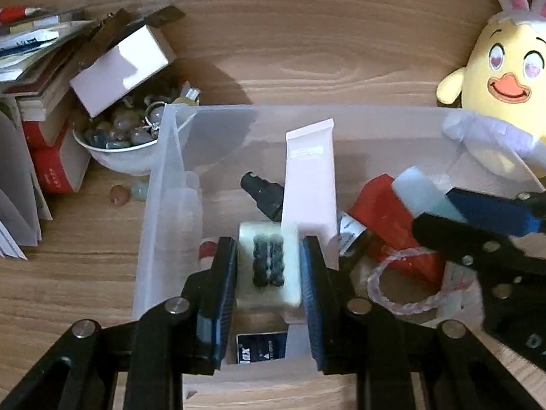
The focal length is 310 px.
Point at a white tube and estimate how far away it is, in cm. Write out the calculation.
Position in the image: (310, 207)
Edge pixels: (283, 195), (335, 193)
Size in pixels = sqrt((335 - 283)**2 + (195 - 193)**2) = 52 px
True size ~ 3.0 cm
Distance from the camera = focal length * true size / size in pixels = 310 * 3.0 / 52 = 17.9 cm
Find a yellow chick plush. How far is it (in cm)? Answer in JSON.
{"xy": [525, 76], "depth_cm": 20.8}
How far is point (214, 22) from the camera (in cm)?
25.7
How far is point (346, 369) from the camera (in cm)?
6.6
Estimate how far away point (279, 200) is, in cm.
19.7
